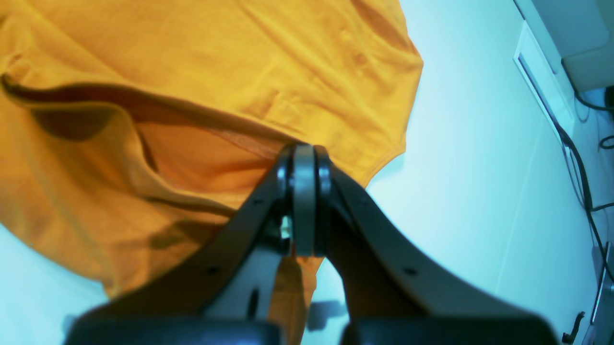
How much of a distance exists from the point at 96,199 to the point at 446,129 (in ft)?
1.020

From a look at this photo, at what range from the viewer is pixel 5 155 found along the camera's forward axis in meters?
0.116

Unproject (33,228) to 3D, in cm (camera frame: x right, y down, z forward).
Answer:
(-12.5, 2.5, 11.8)

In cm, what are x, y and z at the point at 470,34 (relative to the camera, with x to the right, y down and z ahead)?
(20.8, -17.6, 33.2)

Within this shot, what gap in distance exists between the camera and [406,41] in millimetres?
241

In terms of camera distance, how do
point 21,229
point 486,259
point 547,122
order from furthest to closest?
point 547,122
point 486,259
point 21,229

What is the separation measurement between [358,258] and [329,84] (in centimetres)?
16.3

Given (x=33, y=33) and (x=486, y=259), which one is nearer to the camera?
(x=33, y=33)

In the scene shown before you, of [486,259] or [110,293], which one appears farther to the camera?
[486,259]

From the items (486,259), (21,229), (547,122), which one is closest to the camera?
(21,229)

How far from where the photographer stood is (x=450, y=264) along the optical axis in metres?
0.283

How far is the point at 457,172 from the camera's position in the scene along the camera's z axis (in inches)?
11.76

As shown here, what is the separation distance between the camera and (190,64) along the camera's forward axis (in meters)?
0.159

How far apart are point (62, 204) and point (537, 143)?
57.8 centimetres

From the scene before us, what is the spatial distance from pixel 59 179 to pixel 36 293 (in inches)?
2.09

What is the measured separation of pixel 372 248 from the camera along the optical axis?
2.53 inches

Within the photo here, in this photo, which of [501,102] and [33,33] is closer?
[33,33]

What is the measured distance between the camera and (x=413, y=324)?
0.037 meters

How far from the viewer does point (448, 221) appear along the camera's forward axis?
0.937 feet

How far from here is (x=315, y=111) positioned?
0.661 feet

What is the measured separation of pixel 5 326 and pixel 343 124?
0.219m

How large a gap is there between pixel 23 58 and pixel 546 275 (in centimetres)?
62.7

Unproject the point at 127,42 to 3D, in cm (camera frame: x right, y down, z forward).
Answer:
(-9.8, -7.1, 14.2)
